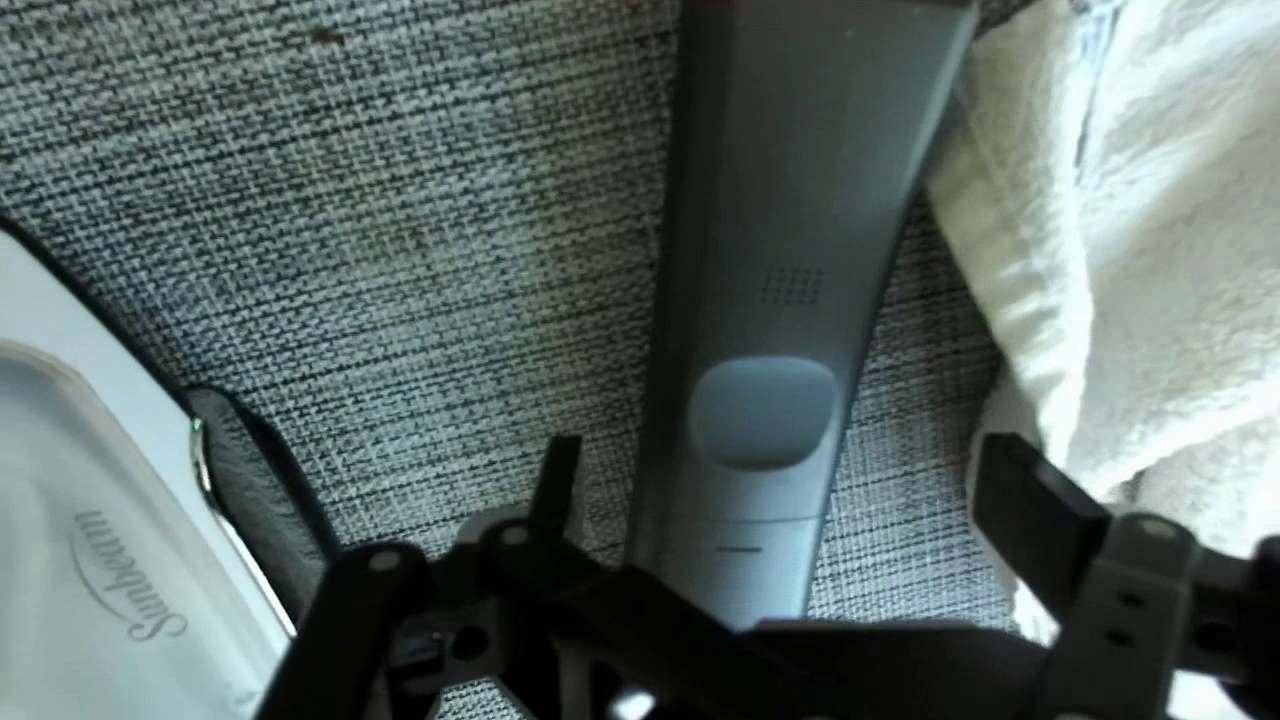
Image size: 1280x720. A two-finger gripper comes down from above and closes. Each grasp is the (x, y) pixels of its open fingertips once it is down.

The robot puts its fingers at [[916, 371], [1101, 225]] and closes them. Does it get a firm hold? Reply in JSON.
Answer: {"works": true}

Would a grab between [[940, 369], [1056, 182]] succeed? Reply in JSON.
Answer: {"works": false, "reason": "finger_hits_object"}

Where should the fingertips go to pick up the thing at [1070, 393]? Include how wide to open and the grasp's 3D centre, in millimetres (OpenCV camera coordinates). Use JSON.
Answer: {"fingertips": [[903, 259], [1093, 244]], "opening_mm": 46, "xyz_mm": [73, -23, 151]}

